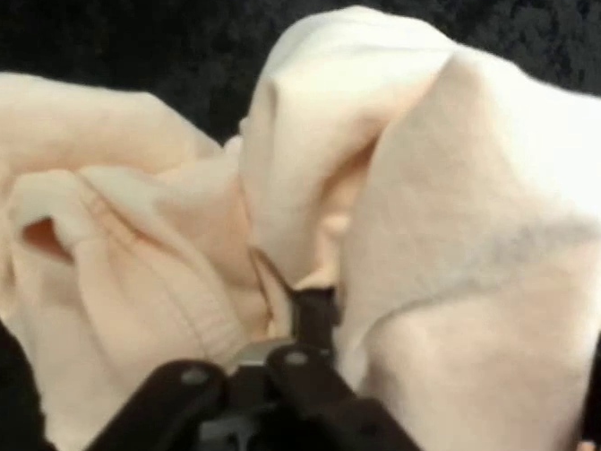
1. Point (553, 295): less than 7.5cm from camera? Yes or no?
no
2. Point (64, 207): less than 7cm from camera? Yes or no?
no
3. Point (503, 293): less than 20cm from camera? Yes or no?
yes
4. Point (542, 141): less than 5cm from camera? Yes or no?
no
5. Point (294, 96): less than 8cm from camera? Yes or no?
no
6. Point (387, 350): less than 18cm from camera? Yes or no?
yes
